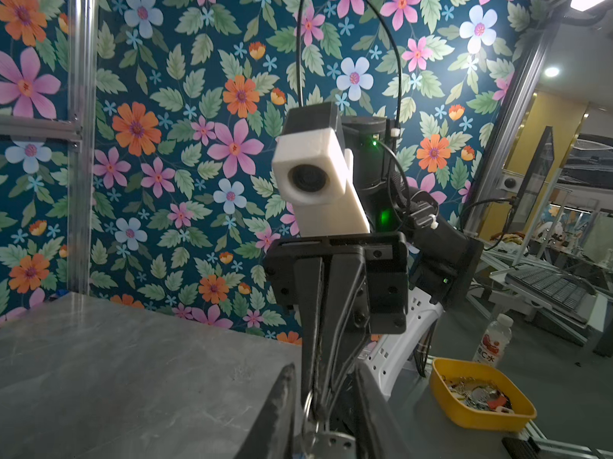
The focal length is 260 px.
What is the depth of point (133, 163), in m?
0.67
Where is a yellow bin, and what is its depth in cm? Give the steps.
Pixel: (449, 368)
Edge pixels: (431, 389), (531, 403)
Size in pixels = √((531 − 431)² + (403 − 389)²) = 101 px
Real size ≈ 26.2 cm
Distance from the camera = focal length × real size ÷ size in pixels = 260 × 26.2 ÷ 101 = 67.4 cm
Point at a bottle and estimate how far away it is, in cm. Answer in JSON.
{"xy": [498, 333], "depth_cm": 80.2}
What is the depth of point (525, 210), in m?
0.60
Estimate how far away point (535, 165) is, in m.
0.52
